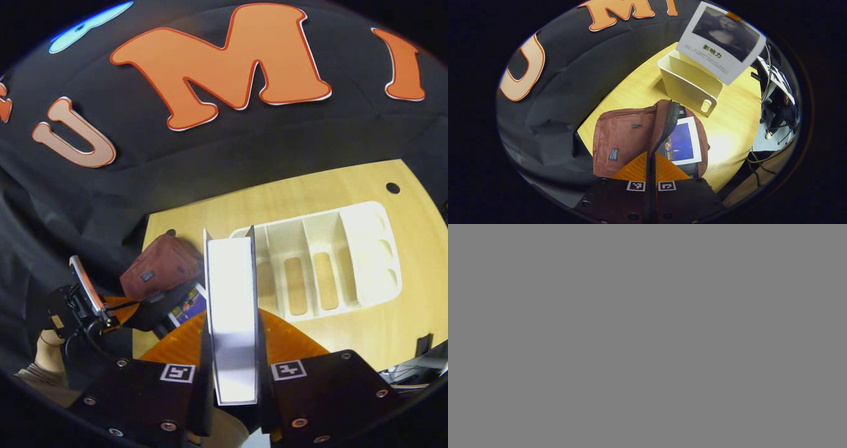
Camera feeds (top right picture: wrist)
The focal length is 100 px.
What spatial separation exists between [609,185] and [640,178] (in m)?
0.033

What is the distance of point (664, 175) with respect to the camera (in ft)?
0.267

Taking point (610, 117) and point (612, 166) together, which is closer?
point (612, 166)

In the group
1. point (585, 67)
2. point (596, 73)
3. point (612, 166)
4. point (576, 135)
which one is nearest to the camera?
point (612, 166)

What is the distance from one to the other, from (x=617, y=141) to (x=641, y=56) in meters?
0.555

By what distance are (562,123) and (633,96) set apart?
1.277 feet

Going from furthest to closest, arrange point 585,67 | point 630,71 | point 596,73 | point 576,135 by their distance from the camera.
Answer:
point 630,71
point 576,135
point 596,73
point 585,67

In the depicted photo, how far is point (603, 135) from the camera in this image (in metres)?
0.317

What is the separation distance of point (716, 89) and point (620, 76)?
480mm

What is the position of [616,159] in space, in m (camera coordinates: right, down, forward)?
(-0.095, 0.167, 0.271)

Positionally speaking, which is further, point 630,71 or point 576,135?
point 630,71

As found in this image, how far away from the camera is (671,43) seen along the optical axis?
2.118 ft

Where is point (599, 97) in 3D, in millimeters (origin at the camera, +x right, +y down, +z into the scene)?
(-251, -87, 490)

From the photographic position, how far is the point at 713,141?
29.3cm

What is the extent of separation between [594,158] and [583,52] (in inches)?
16.68

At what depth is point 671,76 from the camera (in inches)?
11.91

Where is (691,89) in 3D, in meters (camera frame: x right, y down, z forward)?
(0.135, -0.079, 0.283)

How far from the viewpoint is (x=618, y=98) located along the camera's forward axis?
50.2 centimetres

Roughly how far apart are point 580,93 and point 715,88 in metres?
0.541

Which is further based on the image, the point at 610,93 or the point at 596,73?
the point at 610,93

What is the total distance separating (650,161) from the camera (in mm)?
117

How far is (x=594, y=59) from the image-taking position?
313mm

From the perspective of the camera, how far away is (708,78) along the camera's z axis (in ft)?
0.940
